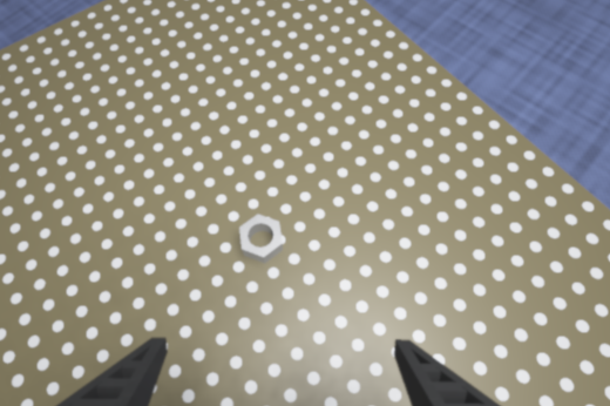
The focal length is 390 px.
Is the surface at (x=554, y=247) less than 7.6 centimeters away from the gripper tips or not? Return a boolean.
false
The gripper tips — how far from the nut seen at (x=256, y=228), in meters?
0.088 meters
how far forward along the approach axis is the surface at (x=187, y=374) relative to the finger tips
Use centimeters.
4.7 centimeters
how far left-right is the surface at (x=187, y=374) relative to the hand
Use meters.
left by 0.041 meters
